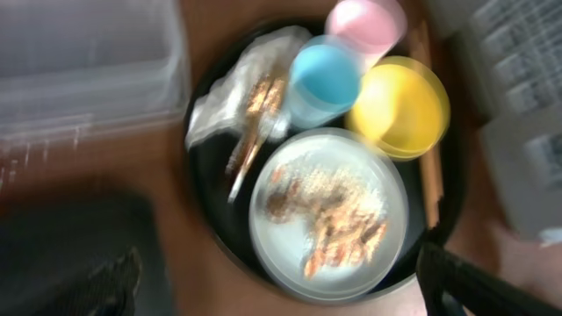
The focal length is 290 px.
If the light-blue cup were picked up and set down at the round black tray near (209, 154), it would have traveled across the image to the left.
Toward the round black tray near (209, 154), the light-blue cup must move in the image in this vertical direction: down.
